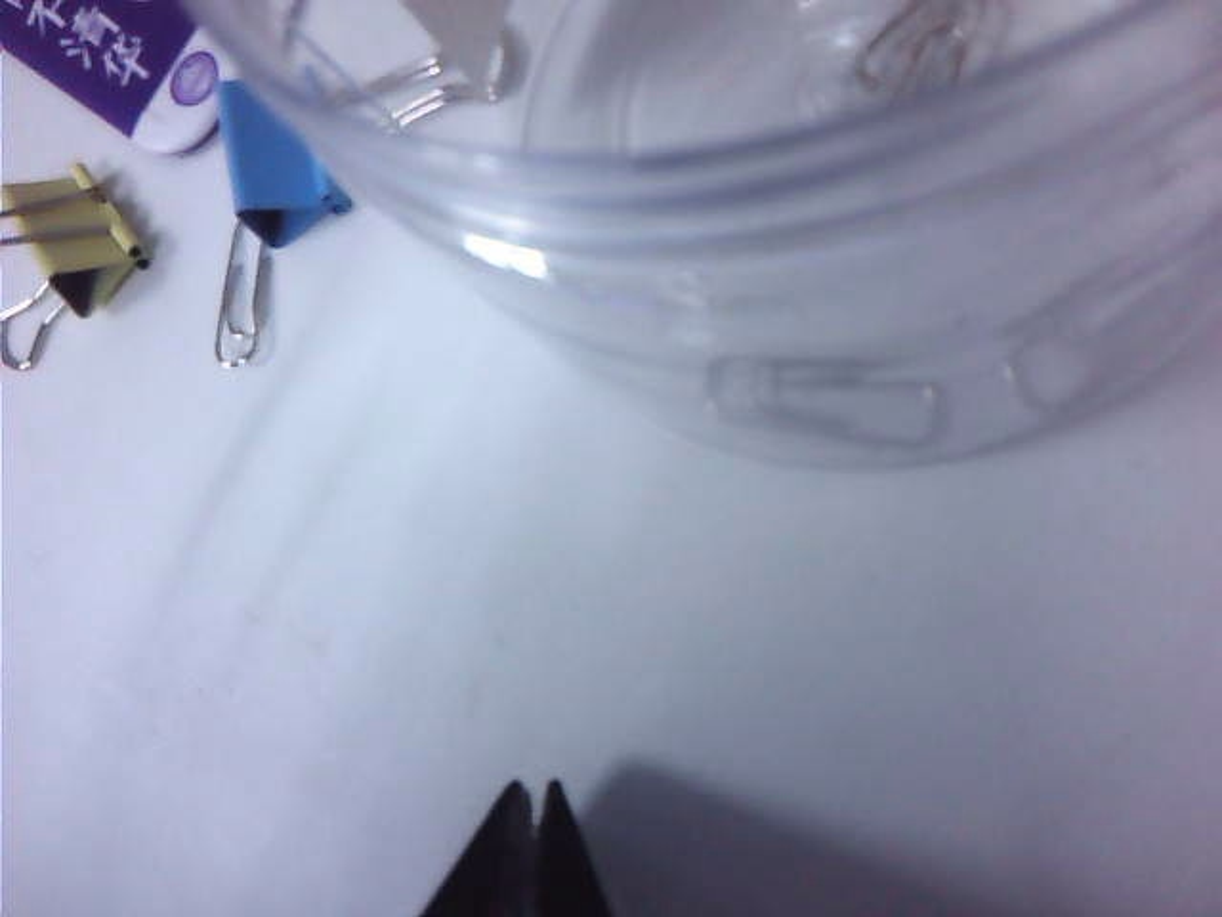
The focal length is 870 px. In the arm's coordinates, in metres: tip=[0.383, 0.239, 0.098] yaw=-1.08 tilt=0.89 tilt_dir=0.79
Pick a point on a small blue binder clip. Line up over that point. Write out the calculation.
Small blue binder clip: at (287, 191)
Where the gripper would land: (587, 785)
Gap right in the image ≈ -0.049 m
Gap up in the image ≈ 0.085 m
Image right, in the arm's axes = (cos(yaw), sin(yaw)) = (cos(-1.08), sin(-1.08)) = (0.471, -0.882)
Image up, in the arm's axes = (-sin(yaw), cos(yaw)) = (0.882, 0.471)
Move = gap right × image right + gap up × image up = -0.049 × (0.471, -0.882) + 0.085 × (0.882, 0.471) = (0.052, 0.083) m
Target = tip + move = (0.383, 0.239) + (0.052, 0.083) = (0.435, 0.322) m
Distance to move = √(0.052² + 0.083²) = 0.098 m
Lined up before moving (within 0.02 m)? 0.098 ≥ 0.02, so no
